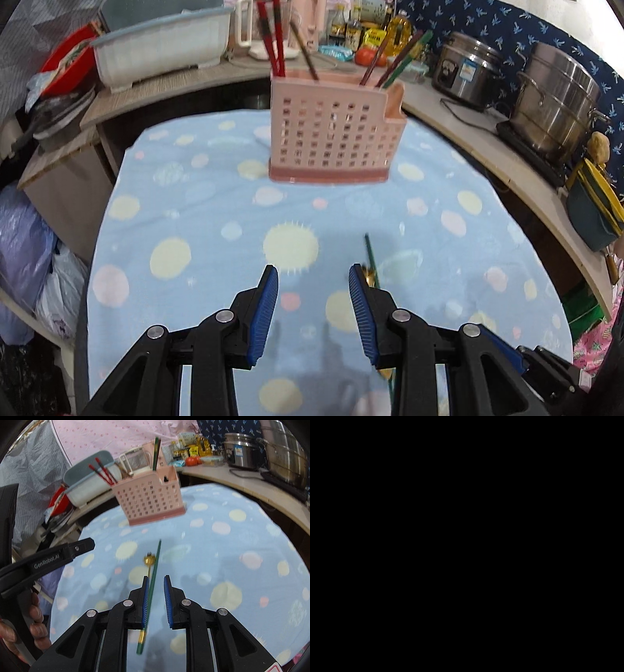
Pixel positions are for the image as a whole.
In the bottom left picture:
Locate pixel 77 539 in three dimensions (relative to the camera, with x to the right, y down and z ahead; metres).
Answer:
(-0.560, -0.081, 0.722)

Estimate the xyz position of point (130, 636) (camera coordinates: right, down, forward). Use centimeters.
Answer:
(-4.0, 13.8, 15.3)

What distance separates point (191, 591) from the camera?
0.594 feet

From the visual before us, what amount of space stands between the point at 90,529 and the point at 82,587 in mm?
318

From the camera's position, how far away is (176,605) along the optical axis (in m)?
0.08

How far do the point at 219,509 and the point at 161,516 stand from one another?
181mm

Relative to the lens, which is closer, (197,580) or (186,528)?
(197,580)

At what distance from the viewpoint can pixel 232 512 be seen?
0.28 metres

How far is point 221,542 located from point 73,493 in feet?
2.71

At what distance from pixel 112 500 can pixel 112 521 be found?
0.943 ft

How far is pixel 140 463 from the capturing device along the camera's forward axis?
838 millimetres

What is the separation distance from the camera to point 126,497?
315 millimetres

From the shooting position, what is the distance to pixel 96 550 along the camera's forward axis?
1.141ft

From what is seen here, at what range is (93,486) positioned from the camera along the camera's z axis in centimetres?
61.0

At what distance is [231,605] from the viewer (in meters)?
0.14

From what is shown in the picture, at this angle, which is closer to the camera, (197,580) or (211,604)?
(211,604)

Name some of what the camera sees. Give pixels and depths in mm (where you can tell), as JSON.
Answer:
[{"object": "gold-headed utensil", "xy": [149, 562], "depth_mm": 246}, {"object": "green chopstick", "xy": [151, 587]}, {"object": "dotted cloth", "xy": [223, 544], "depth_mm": 225}]
